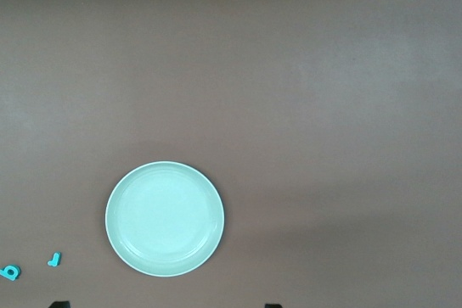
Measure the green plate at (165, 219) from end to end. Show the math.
Actual span: about 19.8 cm
Edge pixels: (105, 219), (224, 219)
Span in pixels = 224 - 105 = 119 px
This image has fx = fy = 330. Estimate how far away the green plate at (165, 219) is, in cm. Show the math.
Distance = focal length * actual span / span in pixels = 330 * 19.8 / 119 = 54.9 cm
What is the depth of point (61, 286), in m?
0.586
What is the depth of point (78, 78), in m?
0.531
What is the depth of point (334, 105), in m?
0.557
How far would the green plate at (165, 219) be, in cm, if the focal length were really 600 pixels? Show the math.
Distance = focal length * actual span / span in pixels = 600 * 19.8 / 119 = 99.8 cm
